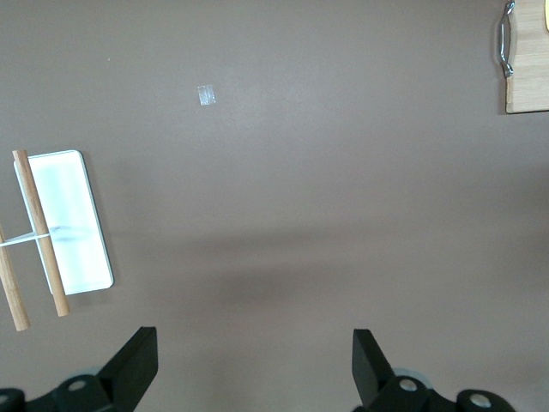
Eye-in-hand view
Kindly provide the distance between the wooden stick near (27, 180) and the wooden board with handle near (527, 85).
806 mm.
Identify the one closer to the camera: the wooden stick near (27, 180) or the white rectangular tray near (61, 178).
The wooden stick.
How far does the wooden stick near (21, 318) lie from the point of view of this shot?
460 mm.
